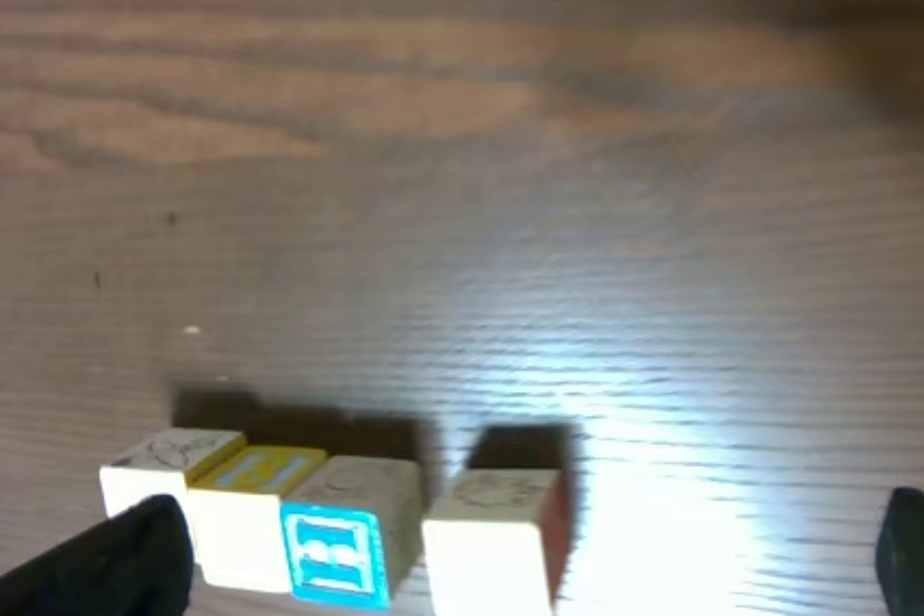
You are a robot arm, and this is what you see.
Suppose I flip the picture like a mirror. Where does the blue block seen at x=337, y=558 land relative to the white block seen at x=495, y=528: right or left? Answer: right
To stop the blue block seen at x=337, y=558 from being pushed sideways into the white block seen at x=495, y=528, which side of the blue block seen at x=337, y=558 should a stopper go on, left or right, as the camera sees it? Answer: right
